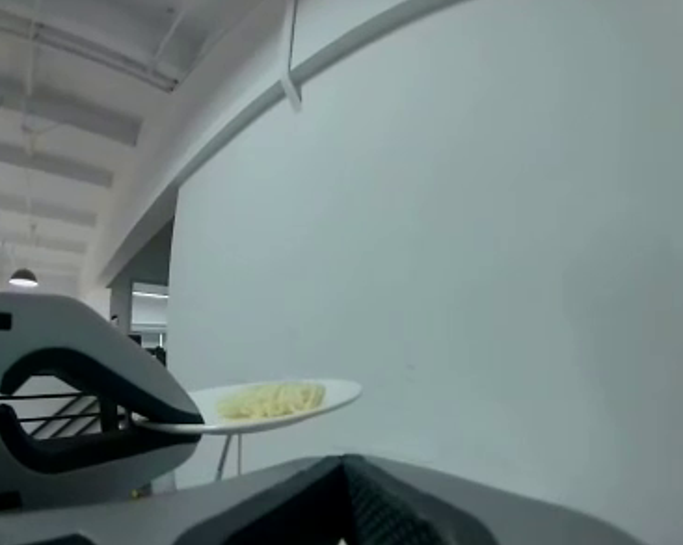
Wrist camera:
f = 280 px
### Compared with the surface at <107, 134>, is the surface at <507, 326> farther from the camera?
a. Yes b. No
b.

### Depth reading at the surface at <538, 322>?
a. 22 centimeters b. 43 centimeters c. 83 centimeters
b.

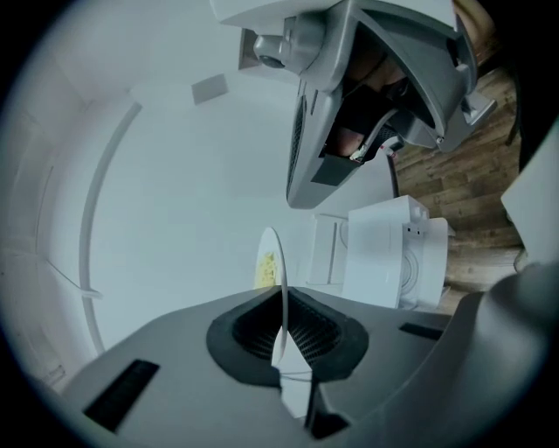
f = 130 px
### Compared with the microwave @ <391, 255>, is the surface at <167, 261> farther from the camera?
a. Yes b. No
a.

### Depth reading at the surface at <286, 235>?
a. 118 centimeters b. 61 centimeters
b.

